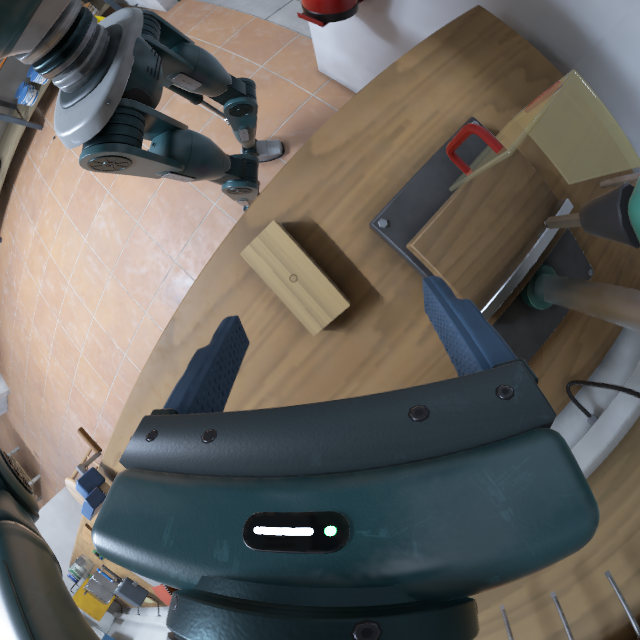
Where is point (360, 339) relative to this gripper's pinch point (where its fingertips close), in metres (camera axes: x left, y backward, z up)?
(-0.049, -0.229, -0.031)

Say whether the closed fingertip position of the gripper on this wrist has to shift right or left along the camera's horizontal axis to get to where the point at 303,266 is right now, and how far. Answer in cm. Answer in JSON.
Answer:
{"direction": "left", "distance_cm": 2.6}

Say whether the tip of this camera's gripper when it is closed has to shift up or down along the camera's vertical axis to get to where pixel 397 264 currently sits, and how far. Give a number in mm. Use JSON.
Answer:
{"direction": "up", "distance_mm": 68}

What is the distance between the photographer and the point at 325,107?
105.0 cm

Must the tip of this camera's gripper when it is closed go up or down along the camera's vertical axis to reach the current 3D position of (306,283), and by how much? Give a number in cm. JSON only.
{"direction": "up", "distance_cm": 4.0}

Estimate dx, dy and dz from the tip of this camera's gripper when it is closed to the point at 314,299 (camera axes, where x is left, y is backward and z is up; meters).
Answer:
(0.012, -0.194, 0.021)

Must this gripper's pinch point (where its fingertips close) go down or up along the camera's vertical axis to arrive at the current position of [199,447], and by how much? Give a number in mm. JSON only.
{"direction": "down", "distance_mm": 36}

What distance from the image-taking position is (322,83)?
40.11 inches

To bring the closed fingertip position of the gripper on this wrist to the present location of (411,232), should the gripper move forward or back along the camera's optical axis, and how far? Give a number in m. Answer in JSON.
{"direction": "forward", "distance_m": 0.164}

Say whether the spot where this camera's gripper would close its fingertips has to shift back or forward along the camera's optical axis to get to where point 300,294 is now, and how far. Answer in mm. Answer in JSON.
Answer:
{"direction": "forward", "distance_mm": 194}

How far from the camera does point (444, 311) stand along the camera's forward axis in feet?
0.36

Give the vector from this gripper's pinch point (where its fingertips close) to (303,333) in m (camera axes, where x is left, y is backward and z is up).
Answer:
(0.028, -0.236, -0.023)

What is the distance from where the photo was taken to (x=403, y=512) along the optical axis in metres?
0.04

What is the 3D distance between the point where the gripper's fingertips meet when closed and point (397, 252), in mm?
221

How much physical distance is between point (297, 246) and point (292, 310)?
0.08 metres

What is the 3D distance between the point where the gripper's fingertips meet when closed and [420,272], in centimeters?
21.7

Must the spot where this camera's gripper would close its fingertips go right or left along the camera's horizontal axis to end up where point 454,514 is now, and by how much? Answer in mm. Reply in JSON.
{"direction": "right", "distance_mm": 16}

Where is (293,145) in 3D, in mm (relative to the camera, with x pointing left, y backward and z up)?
(118, -1107, 779)

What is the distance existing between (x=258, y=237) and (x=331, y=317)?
0.13 meters

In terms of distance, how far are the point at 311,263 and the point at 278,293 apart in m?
0.06
